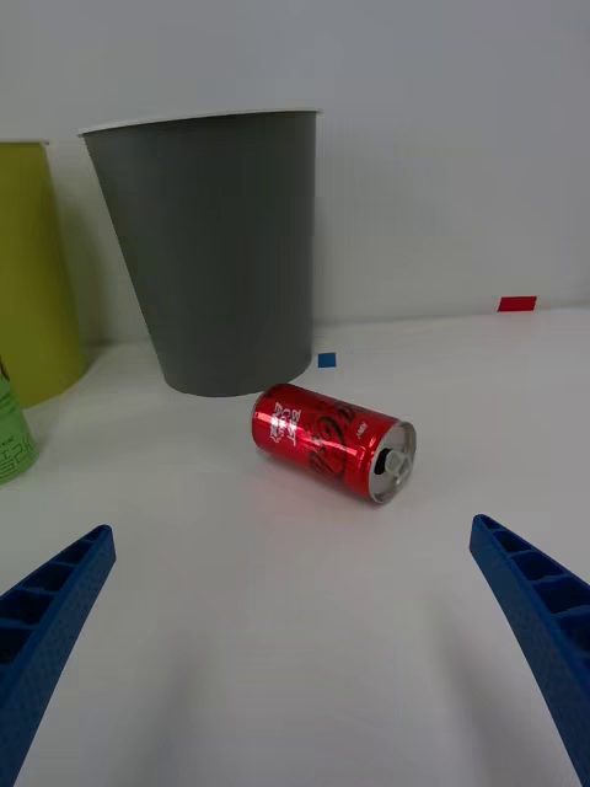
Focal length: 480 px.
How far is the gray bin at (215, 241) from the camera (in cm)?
39.2
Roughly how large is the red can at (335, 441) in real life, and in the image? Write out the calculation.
Actual size ≈ 11.3 cm
Edge pixels: (253, 412), (410, 469)
Size in the image = √((410 - 253)² + (469 - 412)²) = 167 px
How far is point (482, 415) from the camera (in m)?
0.386
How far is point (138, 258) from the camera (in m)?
0.405
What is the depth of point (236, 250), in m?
0.386
